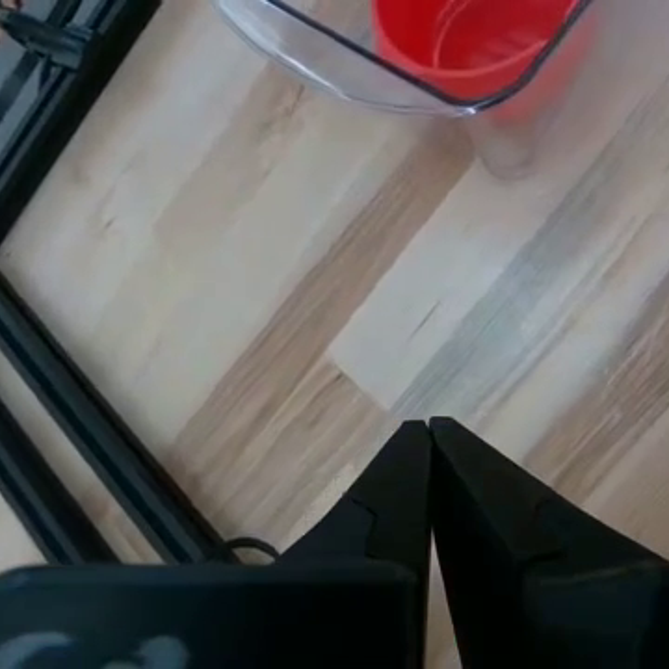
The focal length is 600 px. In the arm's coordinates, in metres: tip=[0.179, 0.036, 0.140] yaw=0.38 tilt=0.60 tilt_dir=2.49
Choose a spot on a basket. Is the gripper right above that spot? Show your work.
Basket: at (383, 75)
Going straight down, the gripper lands at: (517, 439)
Offset right in the picture ≈ -0.026 m
Offset up in the picture ≈ 0.113 m
Picture right, in the arm's axes = (cos(yaw), sin(yaw)) = (cos(0.38), sin(0.38)) = (0.929, 0.371)
Picture up, in the arm's axes = (-sin(yaw), cos(yaw)) = (-0.371, 0.929)
Move = offset right · picture right + offset up · picture up = -0.026 · (0.929, 0.371) + 0.113 · (-0.371, 0.929) = (-0.066, 0.095) m
Target = tip + move = (0.179, 0.036) + (-0.066, 0.095) = (0.113, 0.131) m
Length of the move = √((-0.066)² + 0.095²) = 0.116 m
Lined up (within 0.02 m)? 0.116 ≥ 0.02, so no
